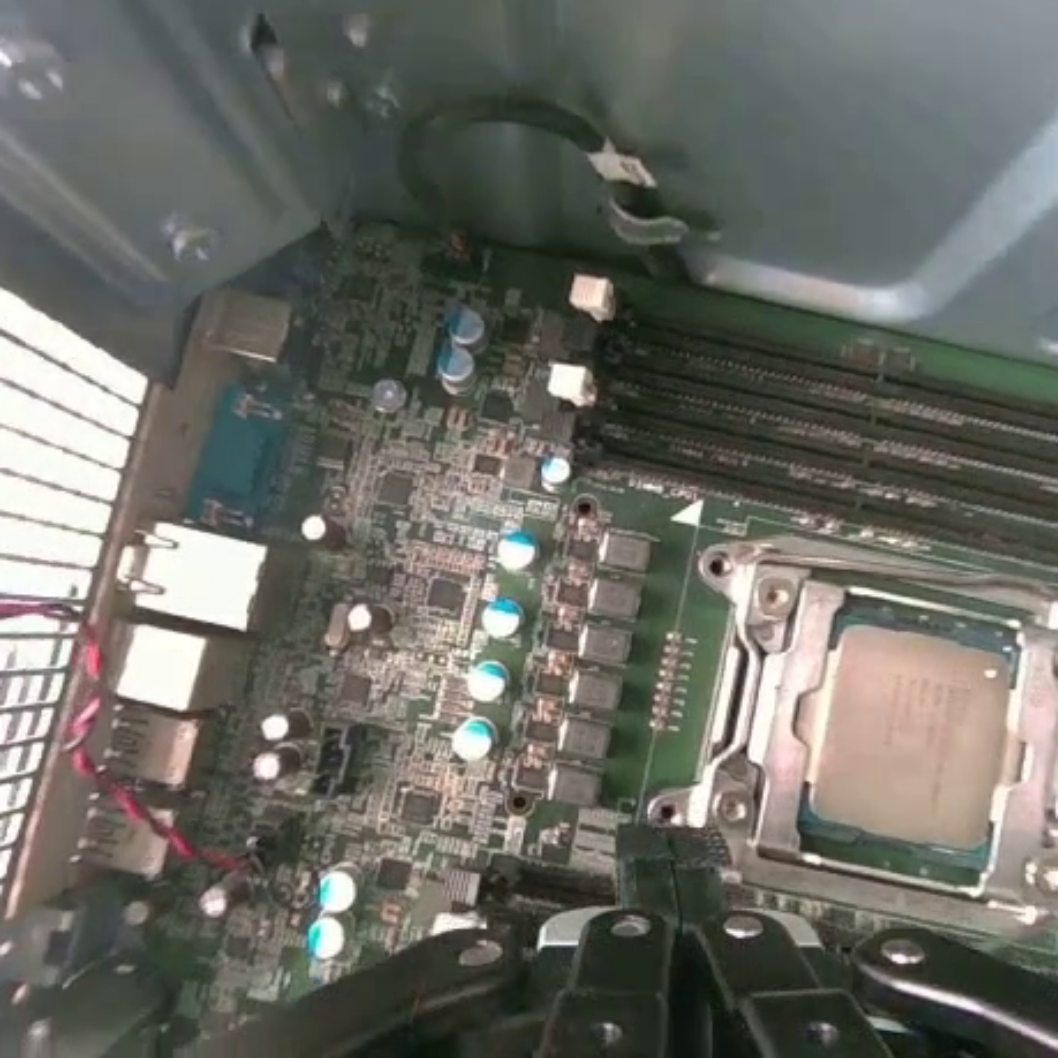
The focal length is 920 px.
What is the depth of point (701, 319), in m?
0.219
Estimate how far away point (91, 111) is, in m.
0.112
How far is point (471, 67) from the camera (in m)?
0.155
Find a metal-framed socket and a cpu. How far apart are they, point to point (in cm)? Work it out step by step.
Metal-framed socket: at (754, 690), depth ≈ 20.2 cm
Cpu: at (904, 724), depth ≈ 19.9 cm
Difference across the image ≈ 3.3 cm
Depth difference = 20.2 - 19.9 = 0.3 cm
Straight-line distance = √(difference across the image² + depth difference²) = √(3.3² + 0.3²) = 3.3 cm
